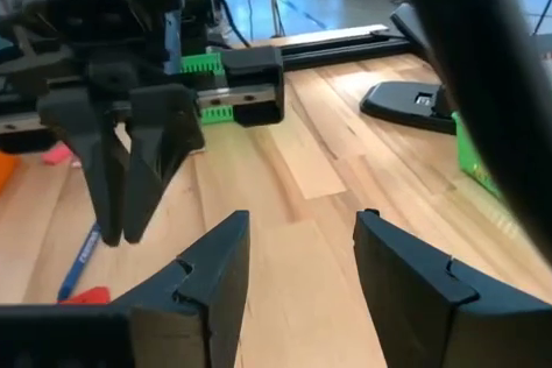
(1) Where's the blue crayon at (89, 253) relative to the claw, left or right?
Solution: left
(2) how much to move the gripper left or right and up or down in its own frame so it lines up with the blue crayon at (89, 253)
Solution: left by 0.16 metres, down by 0.12 metres
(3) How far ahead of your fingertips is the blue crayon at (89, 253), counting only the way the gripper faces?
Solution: 0.17 metres
